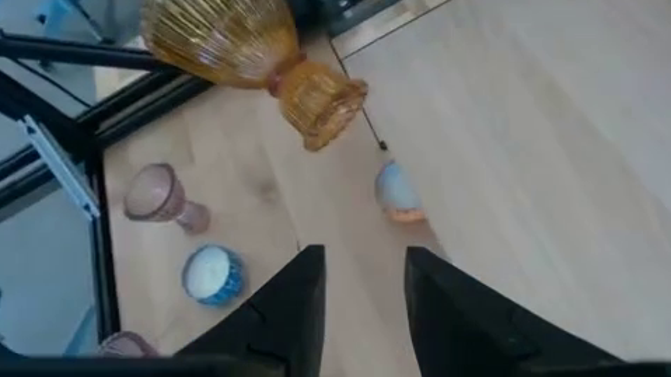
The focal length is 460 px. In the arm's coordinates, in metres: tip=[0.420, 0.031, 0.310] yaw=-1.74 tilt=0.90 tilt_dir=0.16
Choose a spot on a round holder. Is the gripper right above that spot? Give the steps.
Round holder: pixel (212, 269)
Going straight down, the gripper lands at: (460, 355)
Gap right in the image: about -0.249 m
Gap up in the image: about 0.106 m
Image right, in the arm's axes = (cos(yaw), sin(yaw)) = (cos(-1.74), sin(-1.74)) = (-0.168, -0.986)
Image up, in the arm's axes = (-sin(yaw), cos(yaw)) = (0.986, -0.168)
Move = gap right * image right + gap up * image up = -0.249 * (-0.168, -0.986) + 0.106 * (0.986, -0.168) = (0.146, 0.228) m
New position = tip + move = (0.420, 0.031) + (0.146, 0.228) = (0.566, 0.259) m
Distance to move = sqrt(0.146^2 + 0.228^2) = 0.271 m
Lined up (within 0.02 m)? 0.271 >= 0.02, so no
